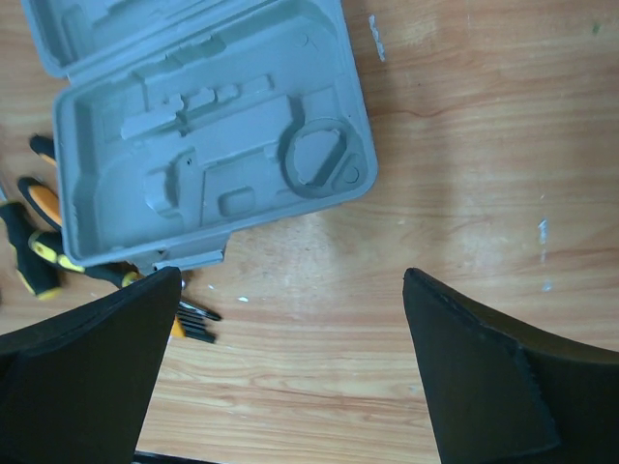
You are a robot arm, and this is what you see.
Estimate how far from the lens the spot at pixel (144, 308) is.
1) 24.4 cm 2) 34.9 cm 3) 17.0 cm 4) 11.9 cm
4)
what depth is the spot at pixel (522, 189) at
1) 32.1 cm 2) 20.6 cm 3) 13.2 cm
2)
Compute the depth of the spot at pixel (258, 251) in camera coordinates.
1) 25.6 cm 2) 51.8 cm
1)
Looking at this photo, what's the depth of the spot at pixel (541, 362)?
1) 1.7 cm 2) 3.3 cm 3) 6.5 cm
3)
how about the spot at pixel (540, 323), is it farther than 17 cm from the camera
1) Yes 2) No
1)
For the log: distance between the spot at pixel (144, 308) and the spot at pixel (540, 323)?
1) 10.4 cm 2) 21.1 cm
2)
